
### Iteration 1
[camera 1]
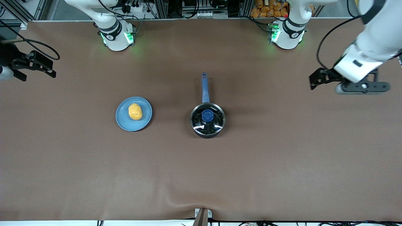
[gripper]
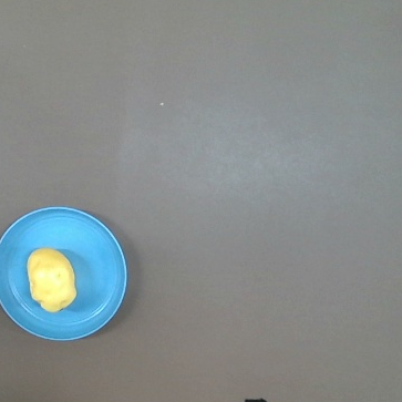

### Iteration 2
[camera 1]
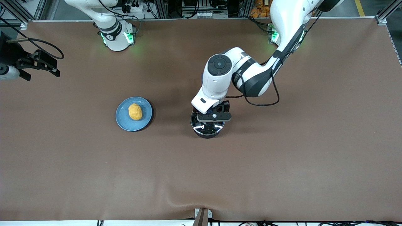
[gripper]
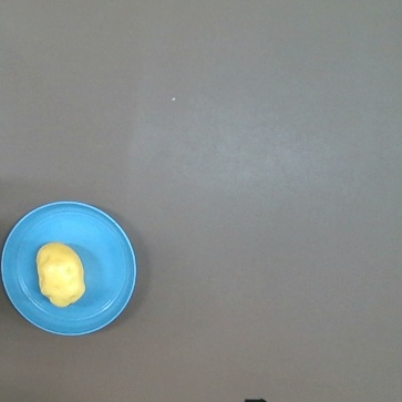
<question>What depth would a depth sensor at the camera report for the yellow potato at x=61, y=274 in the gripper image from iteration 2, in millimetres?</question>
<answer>593 millimeters</answer>
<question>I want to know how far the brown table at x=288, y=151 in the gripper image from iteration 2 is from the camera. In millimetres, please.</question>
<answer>607 millimeters</answer>
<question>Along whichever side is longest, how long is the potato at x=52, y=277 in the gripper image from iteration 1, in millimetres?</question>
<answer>89 millimeters</answer>
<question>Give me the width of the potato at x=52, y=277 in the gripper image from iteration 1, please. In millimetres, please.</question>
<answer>63 millimeters</answer>
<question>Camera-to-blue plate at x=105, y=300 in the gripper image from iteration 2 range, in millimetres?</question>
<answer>641 millimeters</answer>
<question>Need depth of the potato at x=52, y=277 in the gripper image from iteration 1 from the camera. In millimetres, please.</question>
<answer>594 millimeters</answer>
